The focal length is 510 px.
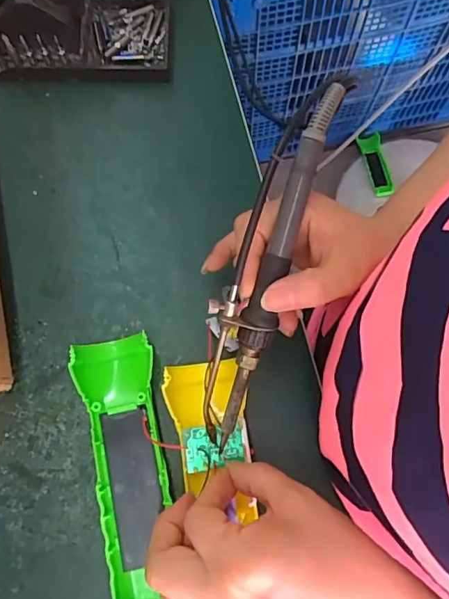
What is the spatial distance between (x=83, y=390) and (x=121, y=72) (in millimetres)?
249

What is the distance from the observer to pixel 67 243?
14.39 inches

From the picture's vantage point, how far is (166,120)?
0.395m

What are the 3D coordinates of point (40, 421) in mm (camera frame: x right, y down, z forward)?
(-122, 81, 336)

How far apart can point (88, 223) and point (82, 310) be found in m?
0.066

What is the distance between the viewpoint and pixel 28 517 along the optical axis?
0.322m

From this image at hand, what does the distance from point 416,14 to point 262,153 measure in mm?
393

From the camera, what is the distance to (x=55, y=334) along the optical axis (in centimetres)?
35.0

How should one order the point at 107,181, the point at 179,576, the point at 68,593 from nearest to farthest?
the point at 179,576 < the point at 68,593 < the point at 107,181

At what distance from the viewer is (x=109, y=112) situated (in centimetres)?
40.0

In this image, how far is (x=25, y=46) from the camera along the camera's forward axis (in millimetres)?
370

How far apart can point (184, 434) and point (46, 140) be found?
251 mm

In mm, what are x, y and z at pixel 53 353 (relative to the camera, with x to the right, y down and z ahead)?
(-118, 37, 346)

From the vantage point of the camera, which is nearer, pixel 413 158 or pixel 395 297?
pixel 395 297

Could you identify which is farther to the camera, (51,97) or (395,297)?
(51,97)

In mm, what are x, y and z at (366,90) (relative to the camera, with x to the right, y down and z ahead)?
(284, -420, 997)

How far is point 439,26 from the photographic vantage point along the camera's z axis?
869 mm

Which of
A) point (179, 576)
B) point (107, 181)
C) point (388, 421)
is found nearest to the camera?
point (388, 421)

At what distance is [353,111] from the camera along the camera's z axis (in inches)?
41.30

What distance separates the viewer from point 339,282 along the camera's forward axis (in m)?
0.267

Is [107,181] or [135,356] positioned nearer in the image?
[135,356]

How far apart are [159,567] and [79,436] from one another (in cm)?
11.0
